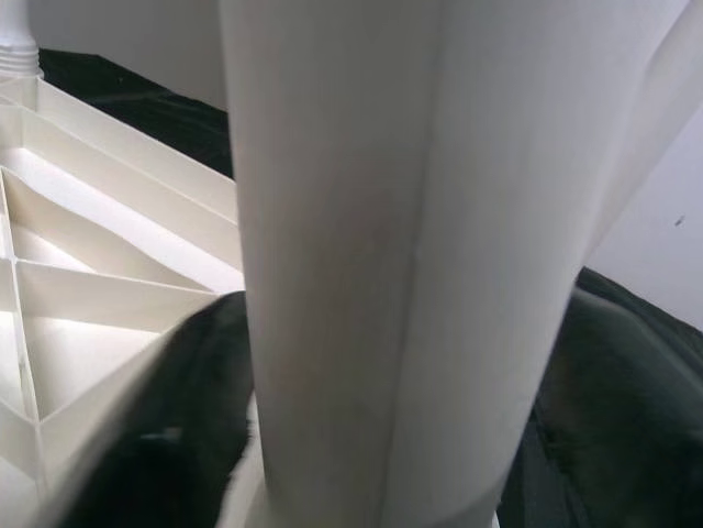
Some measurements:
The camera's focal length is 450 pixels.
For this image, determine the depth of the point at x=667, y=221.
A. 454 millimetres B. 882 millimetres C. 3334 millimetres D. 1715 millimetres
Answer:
A
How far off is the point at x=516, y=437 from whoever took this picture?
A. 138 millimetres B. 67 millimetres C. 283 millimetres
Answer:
B
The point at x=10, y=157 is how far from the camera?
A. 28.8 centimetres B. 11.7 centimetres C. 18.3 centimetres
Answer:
A
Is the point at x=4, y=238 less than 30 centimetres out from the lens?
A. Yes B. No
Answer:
A
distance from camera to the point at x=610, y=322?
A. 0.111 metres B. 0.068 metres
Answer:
B
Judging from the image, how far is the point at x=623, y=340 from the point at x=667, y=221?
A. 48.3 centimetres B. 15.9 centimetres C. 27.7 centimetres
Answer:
A
